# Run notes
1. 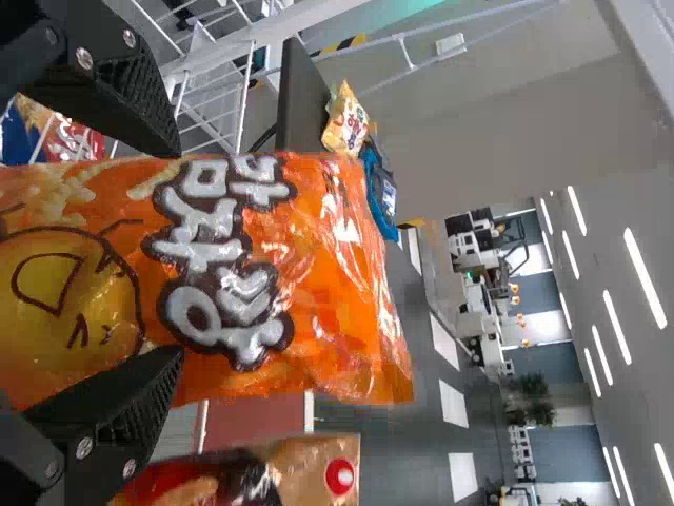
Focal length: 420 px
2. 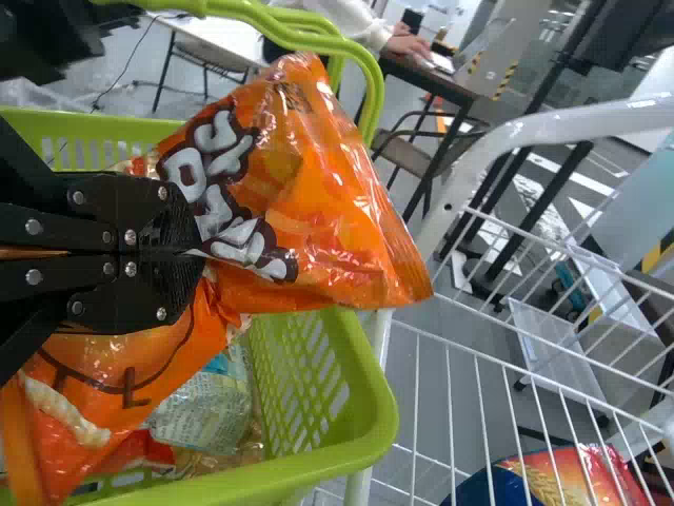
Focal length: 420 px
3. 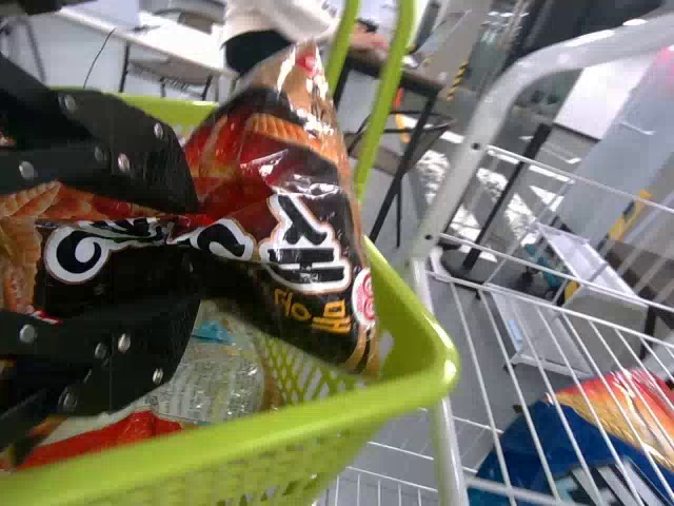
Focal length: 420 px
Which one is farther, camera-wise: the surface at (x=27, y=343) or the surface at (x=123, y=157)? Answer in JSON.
{"value": "surface at (x=123, y=157)"}
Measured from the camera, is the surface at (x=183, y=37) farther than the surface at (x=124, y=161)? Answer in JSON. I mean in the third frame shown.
{"value": true}
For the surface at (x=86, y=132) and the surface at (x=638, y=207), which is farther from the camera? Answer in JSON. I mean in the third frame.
{"value": "surface at (x=638, y=207)"}
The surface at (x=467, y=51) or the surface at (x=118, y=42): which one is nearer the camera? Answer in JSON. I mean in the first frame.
{"value": "surface at (x=118, y=42)"}
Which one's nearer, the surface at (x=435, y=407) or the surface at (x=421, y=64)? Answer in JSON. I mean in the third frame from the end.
{"value": "surface at (x=421, y=64)"}
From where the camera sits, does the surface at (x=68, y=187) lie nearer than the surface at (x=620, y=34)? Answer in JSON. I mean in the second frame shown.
{"value": true}
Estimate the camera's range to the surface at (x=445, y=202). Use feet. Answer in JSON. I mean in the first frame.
{"value_ft": 7.1}
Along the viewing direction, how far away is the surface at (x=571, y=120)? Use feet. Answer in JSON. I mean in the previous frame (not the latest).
{"value_ft": 0.8}
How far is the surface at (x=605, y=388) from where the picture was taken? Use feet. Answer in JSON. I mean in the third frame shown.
{"value_ft": 1.0}
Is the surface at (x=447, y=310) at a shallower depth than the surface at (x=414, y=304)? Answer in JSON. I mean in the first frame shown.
{"value": false}
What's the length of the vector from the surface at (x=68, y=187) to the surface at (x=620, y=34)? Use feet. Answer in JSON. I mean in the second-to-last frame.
{"value_ft": 6.5}
